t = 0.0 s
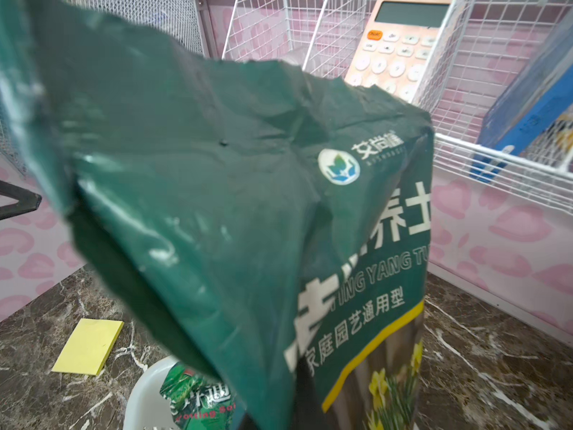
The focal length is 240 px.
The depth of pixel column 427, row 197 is 0.118 m.
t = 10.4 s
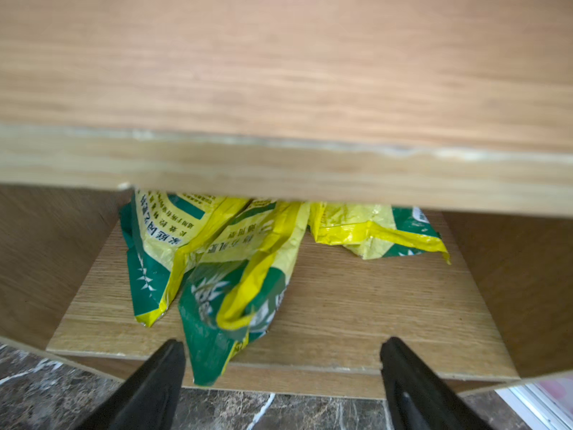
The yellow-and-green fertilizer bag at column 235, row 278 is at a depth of 0.095 m.
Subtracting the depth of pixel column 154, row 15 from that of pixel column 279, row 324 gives 0.100 m.
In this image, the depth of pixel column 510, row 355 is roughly 0.161 m.
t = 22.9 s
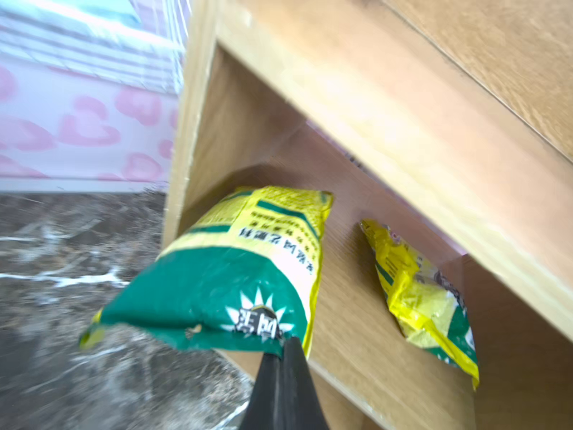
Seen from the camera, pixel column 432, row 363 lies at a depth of 0.238 m.
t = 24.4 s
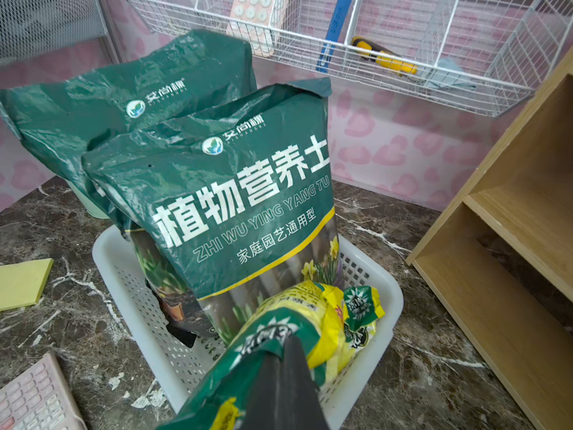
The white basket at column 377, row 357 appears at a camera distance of 0.255 m.
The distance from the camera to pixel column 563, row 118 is 0.279 m.
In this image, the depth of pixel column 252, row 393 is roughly 0.066 m.
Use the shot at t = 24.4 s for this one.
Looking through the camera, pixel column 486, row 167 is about 0.300 m away.
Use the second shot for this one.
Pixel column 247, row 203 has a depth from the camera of 0.158 m.
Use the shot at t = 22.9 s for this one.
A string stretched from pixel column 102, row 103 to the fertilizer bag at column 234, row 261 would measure 0.325 m.
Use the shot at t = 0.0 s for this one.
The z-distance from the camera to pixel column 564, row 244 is 0.339 m.
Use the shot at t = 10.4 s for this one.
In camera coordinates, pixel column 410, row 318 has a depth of 0.174 m.
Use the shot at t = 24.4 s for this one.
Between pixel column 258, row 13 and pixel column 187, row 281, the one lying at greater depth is pixel column 258, row 13.
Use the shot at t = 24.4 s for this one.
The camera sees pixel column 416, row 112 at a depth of 0.495 m.
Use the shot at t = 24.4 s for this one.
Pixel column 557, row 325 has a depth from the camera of 0.390 m.
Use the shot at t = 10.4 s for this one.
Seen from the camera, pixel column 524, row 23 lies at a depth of 0.079 m.
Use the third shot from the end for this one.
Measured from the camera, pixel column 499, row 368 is 0.157 m away.
